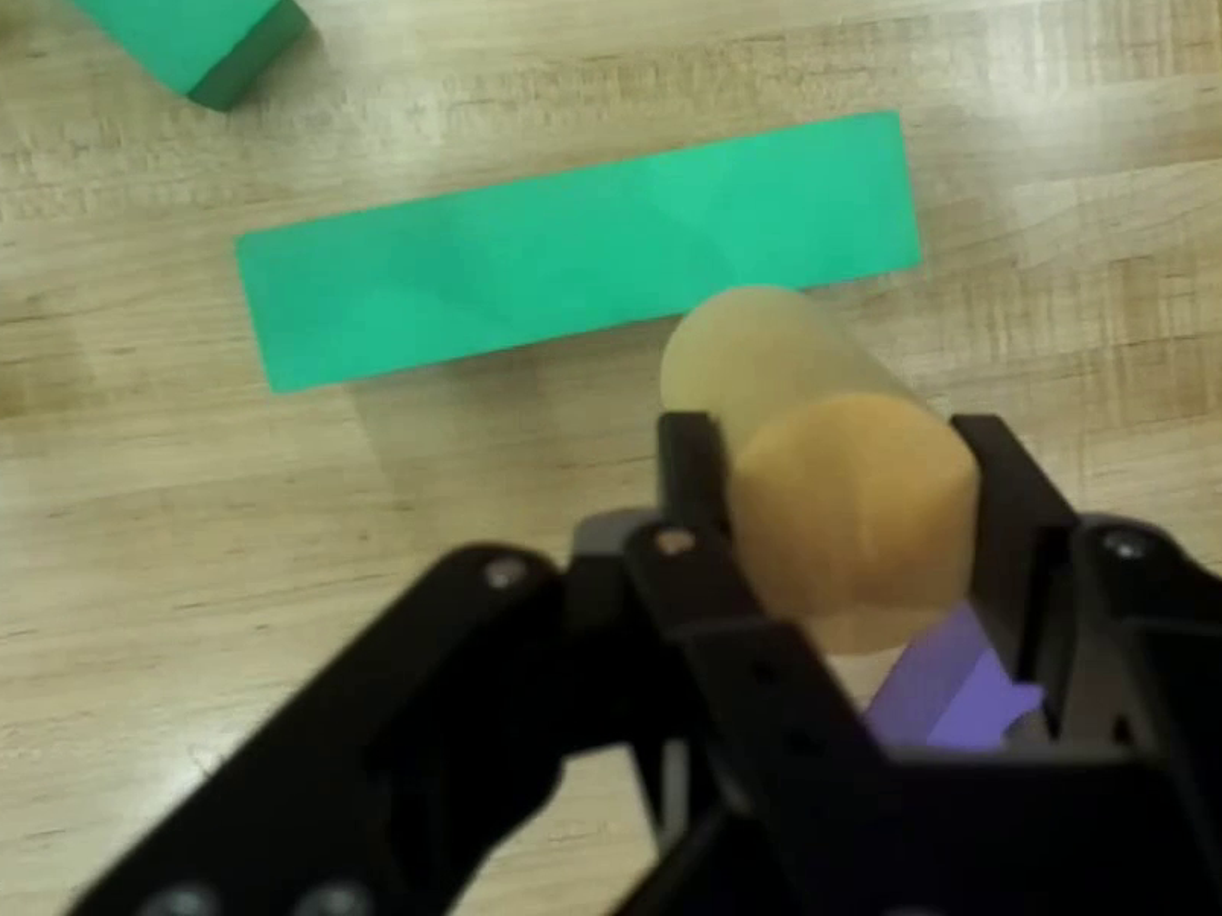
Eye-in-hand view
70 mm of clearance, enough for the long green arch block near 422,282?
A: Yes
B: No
A
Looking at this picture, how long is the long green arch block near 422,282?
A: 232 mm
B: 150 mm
B
